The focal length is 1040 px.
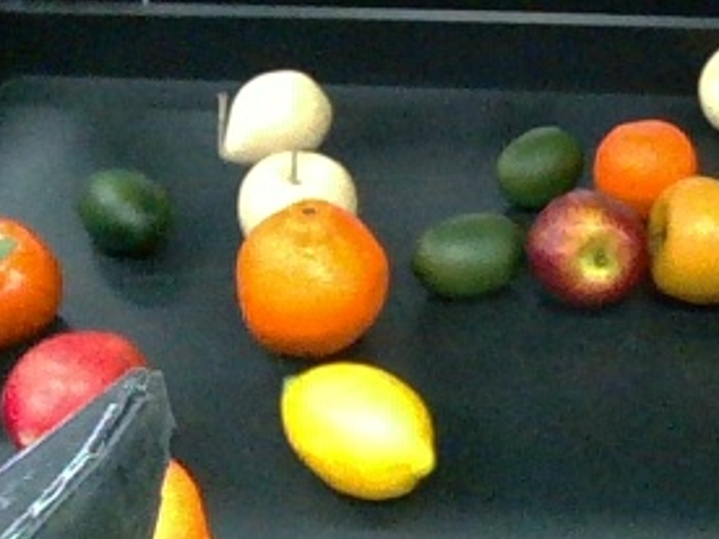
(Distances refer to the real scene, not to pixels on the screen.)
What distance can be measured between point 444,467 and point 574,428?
86mm

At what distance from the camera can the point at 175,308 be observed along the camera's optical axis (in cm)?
77.9

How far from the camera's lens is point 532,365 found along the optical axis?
69.3 centimetres

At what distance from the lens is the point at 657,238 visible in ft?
2.30

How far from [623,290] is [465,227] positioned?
4.77 inches

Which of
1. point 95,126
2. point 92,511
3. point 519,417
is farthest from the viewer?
point 95,126

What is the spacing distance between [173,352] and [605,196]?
0.32m

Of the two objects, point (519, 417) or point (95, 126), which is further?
point (95, 126)

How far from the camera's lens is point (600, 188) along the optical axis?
786 millimetres

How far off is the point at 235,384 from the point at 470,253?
17.9 centimetres

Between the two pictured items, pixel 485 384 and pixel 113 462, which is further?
pixel 485 384

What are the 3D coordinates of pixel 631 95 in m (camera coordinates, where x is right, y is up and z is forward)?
(0.258, 0.166, 0.954)

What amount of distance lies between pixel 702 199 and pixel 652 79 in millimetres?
282

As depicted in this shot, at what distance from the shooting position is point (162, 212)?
806 mm

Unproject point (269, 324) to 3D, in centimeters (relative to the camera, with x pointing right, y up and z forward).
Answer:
(-5.4, -3.3, 67.5)

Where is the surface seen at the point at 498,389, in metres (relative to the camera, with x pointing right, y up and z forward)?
(0.092, -0.078, 0.681)

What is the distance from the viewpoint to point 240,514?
627 mm

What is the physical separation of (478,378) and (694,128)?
367 mm

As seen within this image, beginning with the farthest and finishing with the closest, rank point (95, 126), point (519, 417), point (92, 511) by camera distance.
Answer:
1. point (95, 126)
2. point (519, 417)
3. point (92, 511)

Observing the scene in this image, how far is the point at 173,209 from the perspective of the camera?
879 millimetres

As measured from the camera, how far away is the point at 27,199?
0.92 m

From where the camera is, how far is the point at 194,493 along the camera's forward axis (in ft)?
1.81
